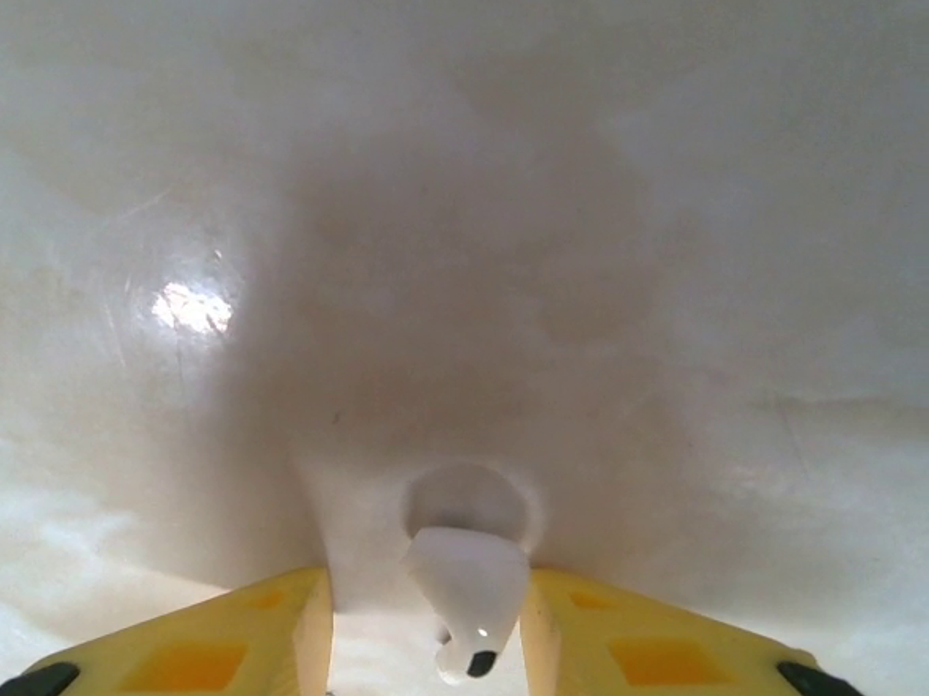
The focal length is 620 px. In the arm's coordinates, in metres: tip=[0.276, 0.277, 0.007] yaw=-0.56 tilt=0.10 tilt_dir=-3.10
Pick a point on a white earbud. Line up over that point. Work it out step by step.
White earbud: at (471, 573)
Where the gripper would land: (427, 597)
Gap right in the image ≈ 0.007 m
Gap up in the image ≈ 0.014 m
Image right, in the arm's axes = (cos(yaw), sin(yaw)) = (cos(-0.56), sin(-0.56)) = (0.847, -0.531)
Image up, in the arm's axes = (-sin(yaw), cos(yaw)) = (0.531, 0.847)
Move = gap right × image right + gap up × image up = 0.007 × (0.847, -0.531) + 0.014 × (0.531, 0.847) = (0.013, 0.008) m
New position = tip + move = (0.276, 0.277) + (0.013, 0.008) = (0.289, 0.285) m
Distance to move = √(0.013² + 0.008²) = 0.015 m
Already lined up (within 0.02 m)? 0.015 < 0.02, so yes
